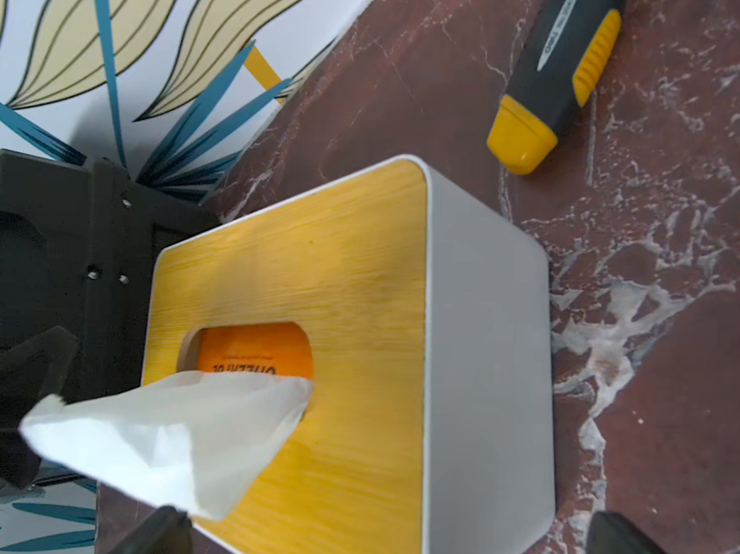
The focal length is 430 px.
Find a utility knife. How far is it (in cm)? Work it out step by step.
Pixel: (568, 41)
Endpoints: (533, 22), (610, 56)
Span in the image = √((610 − 533)² + (56 − 22)²) = 84 px
Physical span ≈ 3.6 cm
Distance = focal length × physical span ÷ span in the image = 430 × 3.6 ÷ 84 = 18.4 cm
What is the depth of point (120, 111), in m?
0.388
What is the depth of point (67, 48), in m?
0.332
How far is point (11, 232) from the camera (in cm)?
28.9
